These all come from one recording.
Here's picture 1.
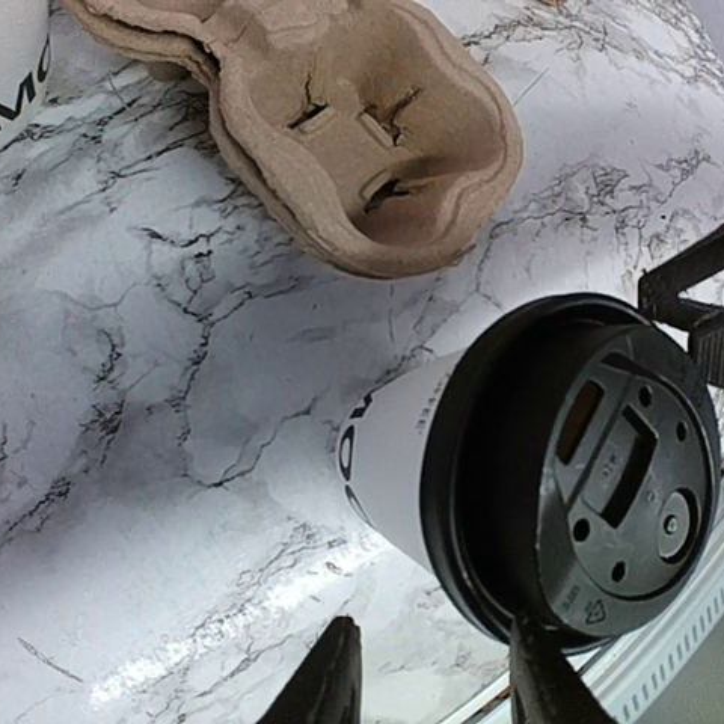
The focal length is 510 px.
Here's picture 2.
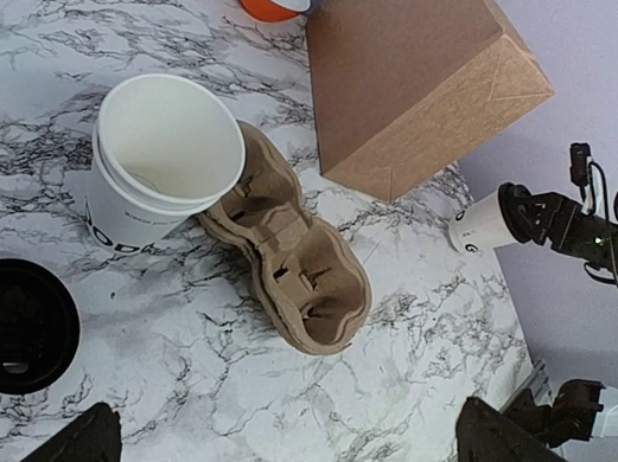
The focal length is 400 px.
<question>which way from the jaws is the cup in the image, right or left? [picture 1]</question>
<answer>right</answer>
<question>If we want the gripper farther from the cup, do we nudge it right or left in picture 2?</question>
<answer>right</answer>
